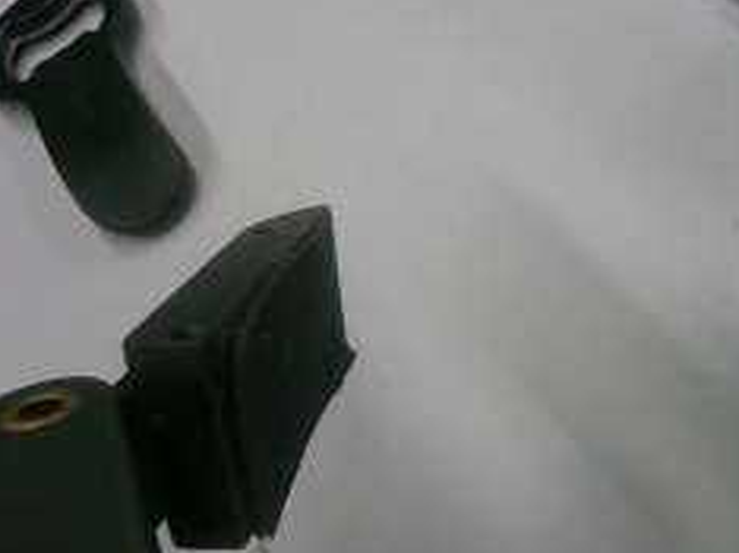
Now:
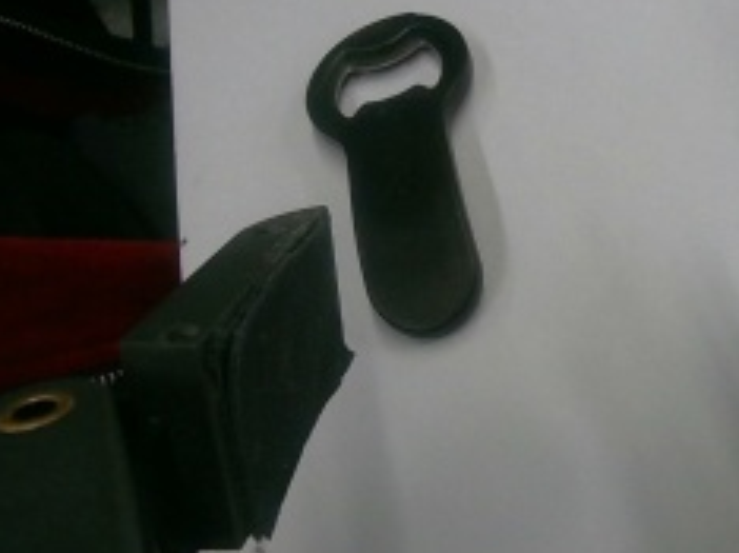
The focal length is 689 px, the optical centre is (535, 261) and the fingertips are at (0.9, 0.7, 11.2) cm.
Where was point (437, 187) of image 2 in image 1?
[125, 108]
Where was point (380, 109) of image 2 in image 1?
[53, 62]
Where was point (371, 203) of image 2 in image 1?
[66, 142]
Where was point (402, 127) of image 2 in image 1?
[77, 69]
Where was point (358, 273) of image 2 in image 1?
[71, 200]
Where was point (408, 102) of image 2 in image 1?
[79, 48]
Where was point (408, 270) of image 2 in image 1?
[113, 182]
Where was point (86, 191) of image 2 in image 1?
out of view
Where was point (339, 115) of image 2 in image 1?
[16, 82]
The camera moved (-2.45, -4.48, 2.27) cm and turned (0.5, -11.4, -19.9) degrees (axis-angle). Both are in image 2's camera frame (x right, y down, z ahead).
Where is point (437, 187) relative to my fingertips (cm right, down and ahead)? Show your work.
Same point in image 1: (125, 108)
Lens distortion: small
Corrected for the turn = (125, 108) rotated by (-0.5, 11.4, 19.9) degrees = (358, 29)
Shift in y = 29 − 187 = -158 px
Pixels from centre = 29 − 261 = -232 px
Depth = (focal length × move down − pixels from centre × move ahead) ÷ shift = (689 × (-4.48) − (-232) × 2.27) ÷ (-158) = (-3086.72 − (-526.64)) ÷ (-158) = -2560.08 ÷ (-158) = 16.2 cm
Right of the camera = (x − centre x) × depth ÷ focal length = (437 − 535) × 16.2 ÷ 689 = -2.3 cm
Down from the camera = (y − centre y) × depth ÷ focal length = (187 − 261) × 16.2 ÷ 689 = -1.7 cm
From the fingertips = (right, down, depth) − fingertips = (-2.3, -1.7, 16.2) − (0.9, 0.7, 11.2) = (-3.2, -2.4, 5.0) cm
Between the fingers? no
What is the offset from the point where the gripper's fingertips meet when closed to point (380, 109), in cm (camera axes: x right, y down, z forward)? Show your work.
Same point in image 1: (53, 62)
Lens distortion: small
Corrected for the turn = (53, 62) rotated by (-0.5, 11.4, 19.9) degrees = (315, -28)
Shift in y = -28 − 109 = -137 px
Pixels from centre = -28 − 261 = -289 px
Depth = (focal length × move down − pixels from centre × move ahead) ÷ shift = (689 × (-4.48) − (-289) × 2.27) ÷ (-137) = (-3086.72 − (-656.03)) ÷ (-137) = -2430.69 ÷ (-137) = 17.7 cm
Right of the camera = (x − centre x) × depth ÷ focal length = (380 − 535) × 17.7 ÷ 689 = -4.0 cm
Down from the camera = (y − centre y) × depth ÷ focal length = (109 − 261) × 17.7 ÷ 689 = -3.9 cm
From the fingertips = (right, down, depth) − fingertips = (-4.0, -3.9, 17.7) − (0.9, 0.7, 11.2) = (-4.9, -4.6, 6.5) cm
Between the fingers? no
